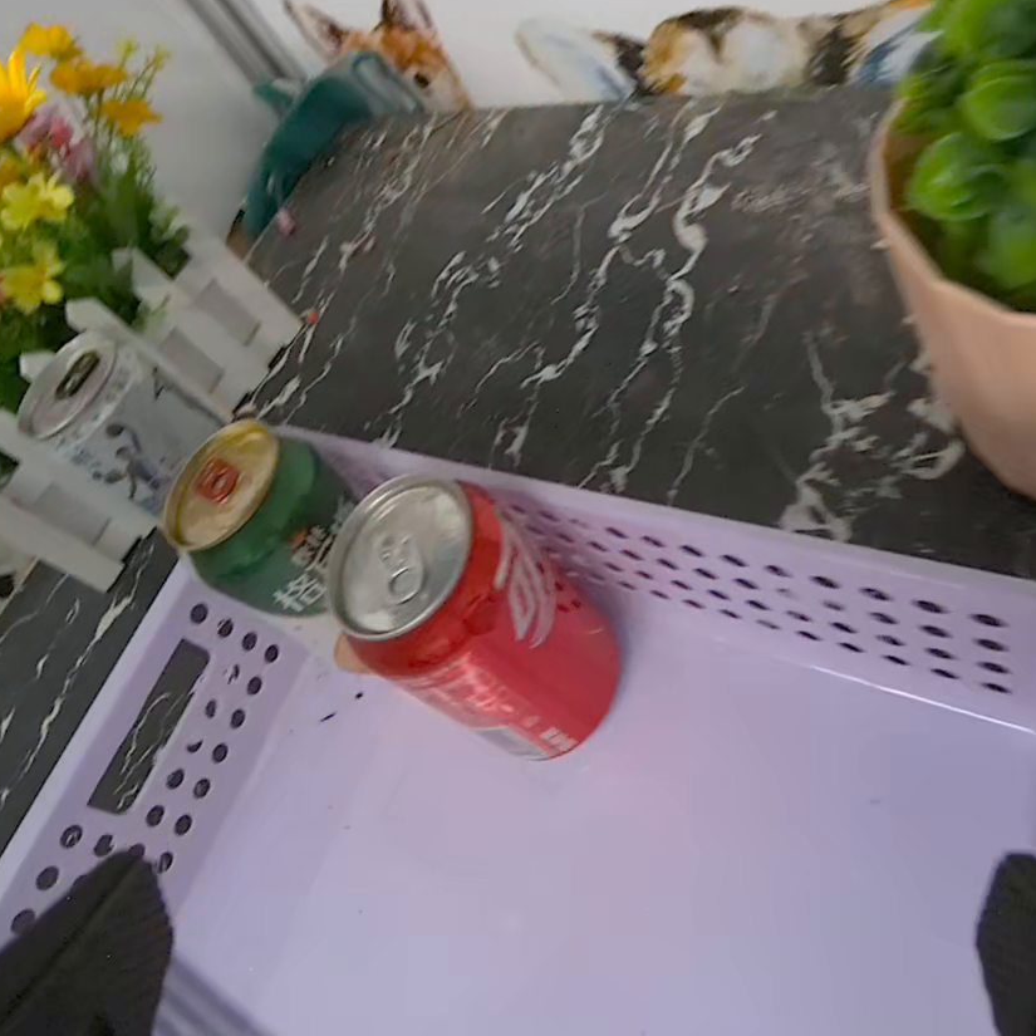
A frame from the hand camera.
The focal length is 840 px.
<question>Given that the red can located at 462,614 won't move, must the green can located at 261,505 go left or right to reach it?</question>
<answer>right</answer>
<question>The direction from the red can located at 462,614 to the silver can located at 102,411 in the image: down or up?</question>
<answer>up</answer>
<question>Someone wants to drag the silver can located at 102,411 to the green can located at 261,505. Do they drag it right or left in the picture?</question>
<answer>right</answer>
